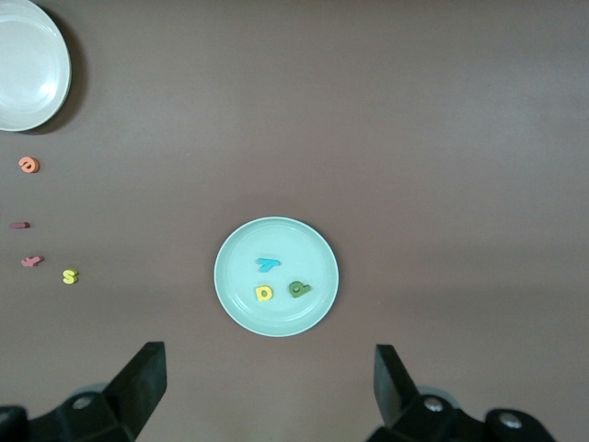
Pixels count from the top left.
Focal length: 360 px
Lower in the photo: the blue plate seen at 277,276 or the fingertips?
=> The fingertips.
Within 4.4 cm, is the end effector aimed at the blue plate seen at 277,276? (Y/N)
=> N.
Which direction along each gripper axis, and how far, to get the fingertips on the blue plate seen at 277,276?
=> 1.7 cm to the left, 7.8 cm down and 41.8 cm forward.
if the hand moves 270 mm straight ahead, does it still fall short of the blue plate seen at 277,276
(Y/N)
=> Y.
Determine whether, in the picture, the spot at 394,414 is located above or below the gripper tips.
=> Below.
